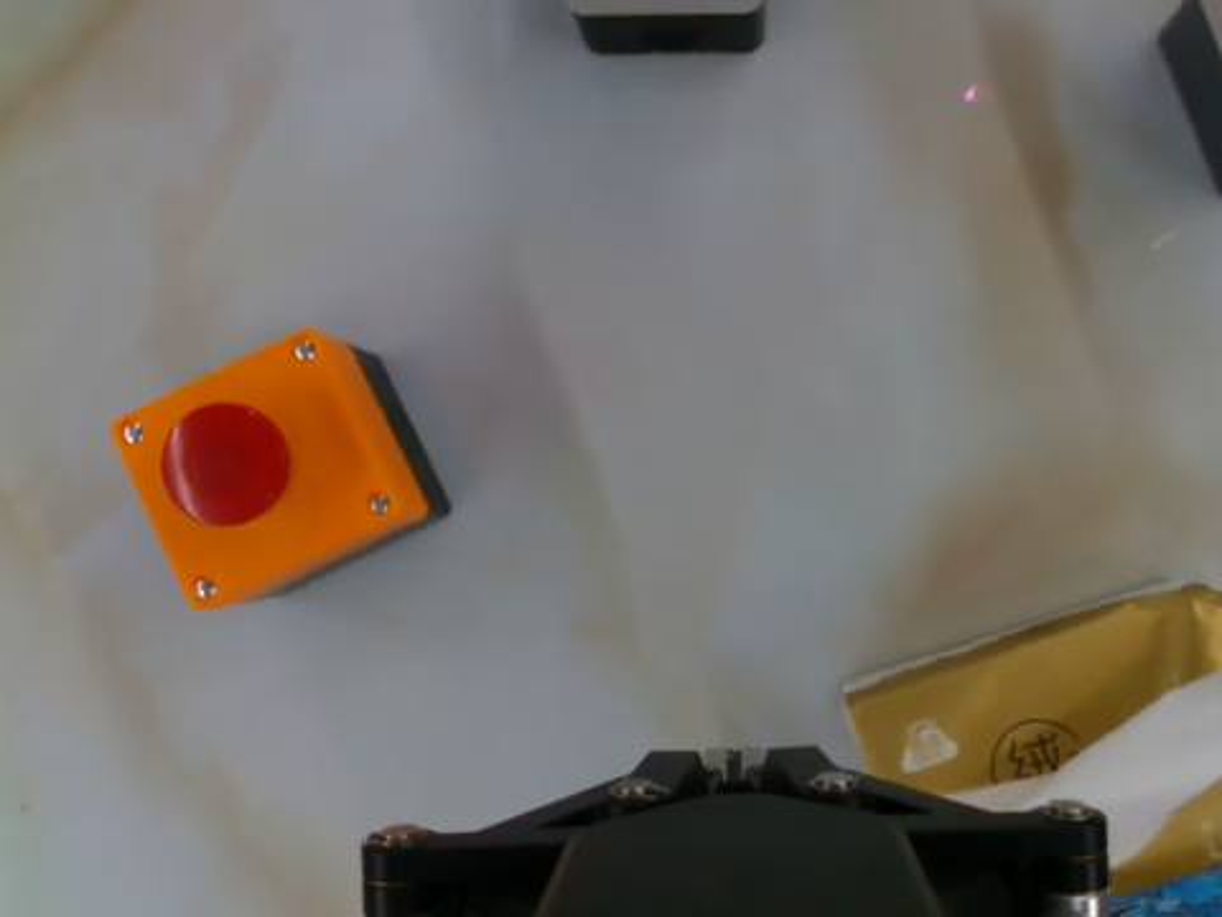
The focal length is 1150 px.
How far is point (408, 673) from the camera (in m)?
0.450
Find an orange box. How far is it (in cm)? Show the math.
Pixel: (278, 467)
Edges: (154, 524), (400, 409)
Span in the image = √((400 - 154)² + (524 - 409)²) = 272 px
True span ≈ 9.1 cm
Distance = focal length · true span / span in the image = 1150 · 9.1 / 272 = 38.5 cm
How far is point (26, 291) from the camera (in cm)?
45.9
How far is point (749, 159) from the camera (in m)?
0.455
